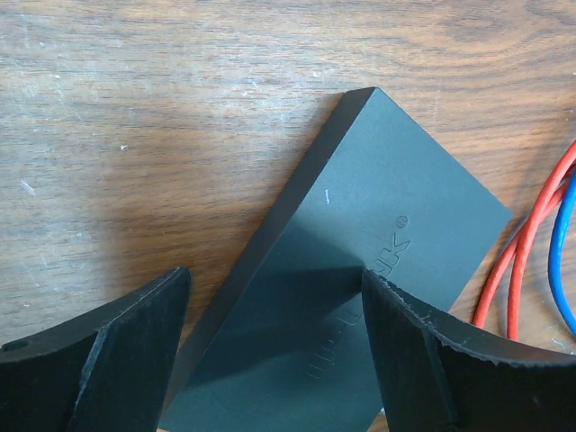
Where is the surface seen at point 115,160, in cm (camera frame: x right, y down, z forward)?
(-6.8, -2.2, 13.2)

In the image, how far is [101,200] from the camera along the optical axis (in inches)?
5.27

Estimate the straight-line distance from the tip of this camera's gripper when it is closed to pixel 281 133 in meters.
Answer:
0.061

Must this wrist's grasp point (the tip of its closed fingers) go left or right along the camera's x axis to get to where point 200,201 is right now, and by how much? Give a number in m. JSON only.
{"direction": "left", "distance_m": 0.031}

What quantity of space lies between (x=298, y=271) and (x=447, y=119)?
0.109 metres

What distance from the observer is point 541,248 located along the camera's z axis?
8.72 inches

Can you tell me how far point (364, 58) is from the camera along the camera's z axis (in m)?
0.153

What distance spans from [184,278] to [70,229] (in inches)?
1.83

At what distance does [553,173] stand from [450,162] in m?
0.087

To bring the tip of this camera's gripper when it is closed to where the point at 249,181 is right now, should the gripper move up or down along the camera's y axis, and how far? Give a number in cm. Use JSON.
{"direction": "up", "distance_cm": 4.0}

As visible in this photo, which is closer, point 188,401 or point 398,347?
point 398,347

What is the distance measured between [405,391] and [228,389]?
0.080 m

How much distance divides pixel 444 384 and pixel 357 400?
11.0 cm

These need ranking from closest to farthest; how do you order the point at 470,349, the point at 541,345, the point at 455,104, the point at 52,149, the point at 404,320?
the point at 470,349, the point at 404,320, the point at 52,149, the point at 455,104, the point at 541,345

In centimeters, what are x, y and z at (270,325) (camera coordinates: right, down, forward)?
(-0.9, 4.3, 14.2)

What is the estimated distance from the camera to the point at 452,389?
67mm

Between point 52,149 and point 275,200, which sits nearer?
point 52,149

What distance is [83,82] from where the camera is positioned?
4.83 inches

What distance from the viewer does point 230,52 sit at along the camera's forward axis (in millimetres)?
136

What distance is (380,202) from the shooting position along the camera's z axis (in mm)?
144

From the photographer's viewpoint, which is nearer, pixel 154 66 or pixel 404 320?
pixel 404 320

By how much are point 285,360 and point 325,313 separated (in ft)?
0.085

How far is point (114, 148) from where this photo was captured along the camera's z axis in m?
0.131

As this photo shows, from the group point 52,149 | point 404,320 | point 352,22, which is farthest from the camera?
point 352,22

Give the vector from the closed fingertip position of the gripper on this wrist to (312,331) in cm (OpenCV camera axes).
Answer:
(1.6, 2.3, 0.0)

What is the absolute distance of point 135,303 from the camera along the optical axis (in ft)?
0.331

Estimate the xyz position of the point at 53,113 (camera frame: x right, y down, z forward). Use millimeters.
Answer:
(-85, -37, 122)
